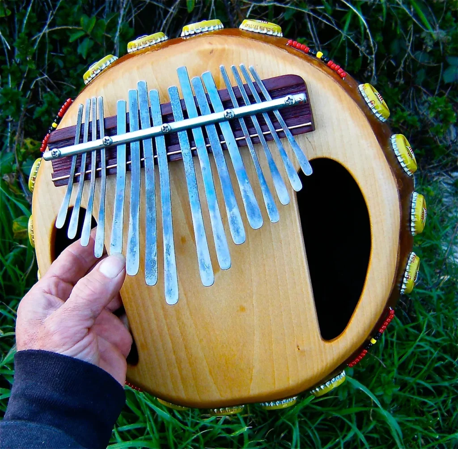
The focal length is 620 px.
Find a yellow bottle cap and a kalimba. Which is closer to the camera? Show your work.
Yellow bottle cap: at (201, 27), depth ≈ 47.6 cm
Kalimba: at (235, 212), depth ≈ 43.1 cm
Comparison: 43.1 < 47.6
Closer to the camera: kalimba
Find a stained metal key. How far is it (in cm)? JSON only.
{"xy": [166, 205], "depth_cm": 44.0}
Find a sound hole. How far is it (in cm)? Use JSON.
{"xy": [334, 242], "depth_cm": 48.9}
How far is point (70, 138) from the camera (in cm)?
46.3
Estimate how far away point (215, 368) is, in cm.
47.4
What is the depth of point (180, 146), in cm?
44.3
